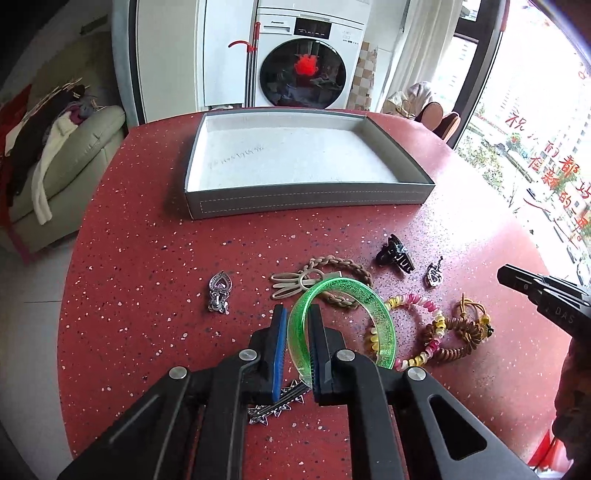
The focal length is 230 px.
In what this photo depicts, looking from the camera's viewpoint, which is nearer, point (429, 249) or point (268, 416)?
point (268, 416)

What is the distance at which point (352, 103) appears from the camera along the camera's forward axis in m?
1.23

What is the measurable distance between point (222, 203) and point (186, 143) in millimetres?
194

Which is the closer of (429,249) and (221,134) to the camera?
(429,249)

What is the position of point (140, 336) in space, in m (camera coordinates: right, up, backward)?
(-0.123, -0.066, -0.137)

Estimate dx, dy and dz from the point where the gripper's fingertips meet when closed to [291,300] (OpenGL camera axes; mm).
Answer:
(-5, -2, -43)

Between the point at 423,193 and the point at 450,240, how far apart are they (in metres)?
0.07

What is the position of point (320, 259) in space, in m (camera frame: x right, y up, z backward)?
(0.019, -0.006, -0.191)

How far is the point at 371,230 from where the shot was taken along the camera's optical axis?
0.759ft

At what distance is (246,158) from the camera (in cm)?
27.2

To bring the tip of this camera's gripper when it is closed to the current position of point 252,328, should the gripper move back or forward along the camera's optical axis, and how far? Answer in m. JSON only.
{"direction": "forward", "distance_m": 0.027}

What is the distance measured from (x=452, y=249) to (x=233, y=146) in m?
0.32

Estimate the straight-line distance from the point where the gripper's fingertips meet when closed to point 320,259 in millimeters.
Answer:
70

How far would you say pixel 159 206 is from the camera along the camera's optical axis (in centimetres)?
21.6

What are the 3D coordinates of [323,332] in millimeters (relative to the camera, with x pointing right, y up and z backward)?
(11, -34, -92)

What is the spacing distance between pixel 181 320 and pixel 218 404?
0.397ft

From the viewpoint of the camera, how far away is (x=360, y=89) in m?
1.15

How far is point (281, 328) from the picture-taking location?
96 millimetres

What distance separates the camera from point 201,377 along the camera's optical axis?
0.219 ft

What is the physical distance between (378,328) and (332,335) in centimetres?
6.0

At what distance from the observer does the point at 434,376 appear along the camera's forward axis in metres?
0.15

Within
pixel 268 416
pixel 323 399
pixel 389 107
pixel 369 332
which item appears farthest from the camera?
pixel 389 107

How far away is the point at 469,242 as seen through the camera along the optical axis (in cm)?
24.9

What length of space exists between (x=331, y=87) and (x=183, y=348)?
1.43m

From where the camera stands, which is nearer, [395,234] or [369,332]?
[369,332]

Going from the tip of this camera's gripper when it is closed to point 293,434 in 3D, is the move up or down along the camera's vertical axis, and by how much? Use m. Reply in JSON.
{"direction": "down", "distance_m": 0.085}

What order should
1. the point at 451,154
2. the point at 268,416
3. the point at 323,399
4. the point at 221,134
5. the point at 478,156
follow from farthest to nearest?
the point at 478,156 → the point at 451,154 → the point at 221,134 → the point at 268,416 → the point at 323,399
